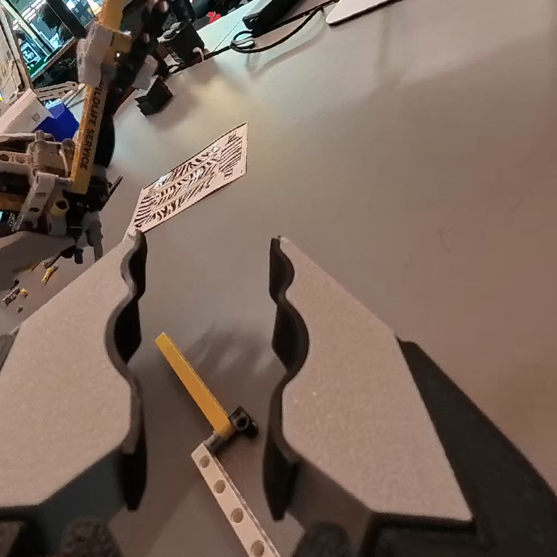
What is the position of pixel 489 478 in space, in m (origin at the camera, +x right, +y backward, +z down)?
(0.029, -0.072, 0.029)

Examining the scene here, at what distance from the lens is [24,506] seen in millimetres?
58

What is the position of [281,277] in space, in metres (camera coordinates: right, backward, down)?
(0.000, -0.124, 0.000)

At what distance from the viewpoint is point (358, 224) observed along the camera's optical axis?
272mm

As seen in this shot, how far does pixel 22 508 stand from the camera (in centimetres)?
5.8

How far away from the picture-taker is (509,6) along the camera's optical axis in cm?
34.1

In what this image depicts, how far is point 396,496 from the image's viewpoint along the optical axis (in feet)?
0.222

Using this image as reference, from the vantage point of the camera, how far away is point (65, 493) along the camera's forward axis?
0.199ft

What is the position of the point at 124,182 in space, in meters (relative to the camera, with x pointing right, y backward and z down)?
(-0.201, -0.574, -0.123)

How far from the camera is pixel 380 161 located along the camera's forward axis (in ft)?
0.986

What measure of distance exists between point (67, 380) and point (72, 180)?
168mm

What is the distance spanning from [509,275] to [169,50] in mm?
793

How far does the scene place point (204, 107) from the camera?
0.593 m

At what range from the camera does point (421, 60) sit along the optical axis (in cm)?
35.9
